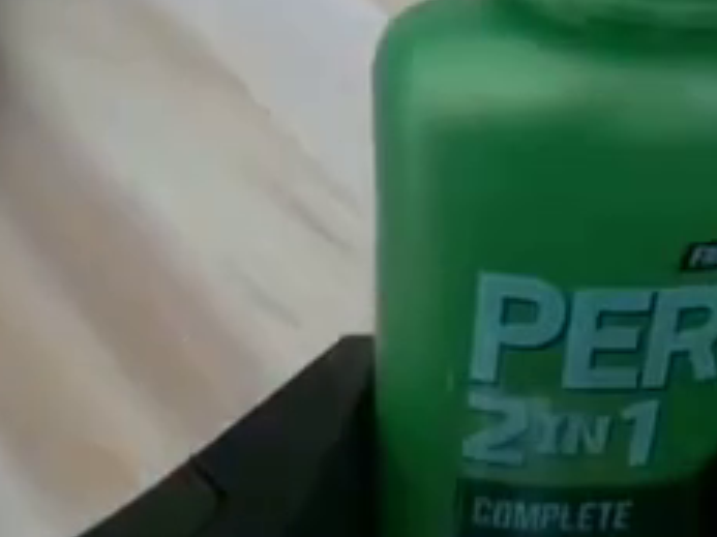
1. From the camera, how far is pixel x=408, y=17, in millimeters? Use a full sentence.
Relative to the camera, pixel x=408, y=17 sits at a depth of 77 mm.
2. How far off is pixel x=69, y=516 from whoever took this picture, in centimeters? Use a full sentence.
From the lens, pixel x=69, y=516 is about 30.6 cm away.
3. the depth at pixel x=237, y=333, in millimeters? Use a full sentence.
From the lens, pixel x=237, y=333 is about 289 mm away.
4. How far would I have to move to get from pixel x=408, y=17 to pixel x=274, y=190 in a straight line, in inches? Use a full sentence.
The real-world distance between pixel x=408, y=17 and pixel x=274, y=190 is approximately 8.3 in.
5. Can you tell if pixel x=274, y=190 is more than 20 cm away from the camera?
yes
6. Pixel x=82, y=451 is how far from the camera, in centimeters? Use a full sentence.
The estimated depth of pixel x=82, y=451 from the camera is 30.6 cm.
